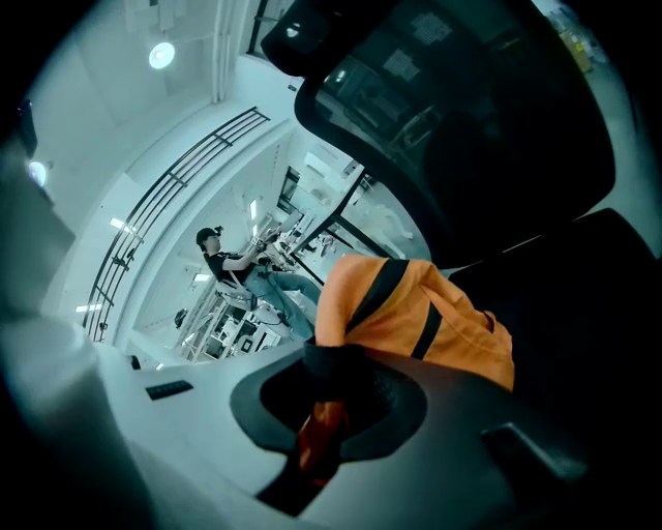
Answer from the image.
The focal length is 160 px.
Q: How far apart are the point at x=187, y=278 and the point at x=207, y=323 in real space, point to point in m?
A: 1.69 m.
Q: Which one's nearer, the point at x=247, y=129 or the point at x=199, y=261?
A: The point at x=247, y=129.
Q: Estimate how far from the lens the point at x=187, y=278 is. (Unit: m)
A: 2.89 m.
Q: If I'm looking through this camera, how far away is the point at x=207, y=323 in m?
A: 2.05 m.
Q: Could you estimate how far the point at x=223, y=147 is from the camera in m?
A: 2.19 m.
